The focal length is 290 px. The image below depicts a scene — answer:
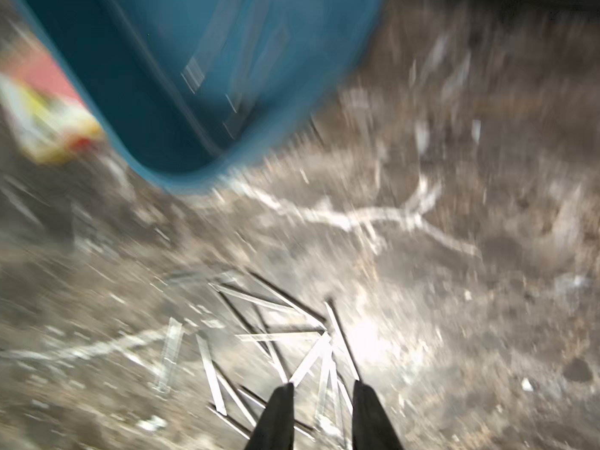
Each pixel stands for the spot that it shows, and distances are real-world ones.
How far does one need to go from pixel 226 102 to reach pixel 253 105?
0.067 feet

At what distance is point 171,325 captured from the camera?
26.0 cm

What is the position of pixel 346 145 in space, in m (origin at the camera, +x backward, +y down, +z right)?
(-0.191, -0.049, 0.031)

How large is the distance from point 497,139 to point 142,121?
21.2 cm

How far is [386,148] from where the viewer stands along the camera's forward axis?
183mm

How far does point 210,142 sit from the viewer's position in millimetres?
213

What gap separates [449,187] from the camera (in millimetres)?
175

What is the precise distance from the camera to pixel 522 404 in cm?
17.9

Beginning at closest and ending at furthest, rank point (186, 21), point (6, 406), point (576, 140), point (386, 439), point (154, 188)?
point (386, 439) → point (576, 140) → point (186, 21) → point (154, 188) → point (6, 406)

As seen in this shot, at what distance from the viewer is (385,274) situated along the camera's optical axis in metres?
0.195

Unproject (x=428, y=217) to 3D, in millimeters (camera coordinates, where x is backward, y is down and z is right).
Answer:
(-181, -4, 84)

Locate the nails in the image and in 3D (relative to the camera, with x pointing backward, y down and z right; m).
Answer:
[276,337], at (-0.229, 0.084, -0.018)

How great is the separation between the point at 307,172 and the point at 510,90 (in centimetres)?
12.8

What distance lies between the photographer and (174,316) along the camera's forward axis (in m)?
0.258

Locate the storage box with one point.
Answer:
[161, 159]

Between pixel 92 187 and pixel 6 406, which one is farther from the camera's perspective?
pixel 6 406

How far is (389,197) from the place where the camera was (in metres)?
0.187

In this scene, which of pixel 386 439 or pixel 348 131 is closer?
pixel 386 439

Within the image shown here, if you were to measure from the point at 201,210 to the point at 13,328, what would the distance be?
0.273 m
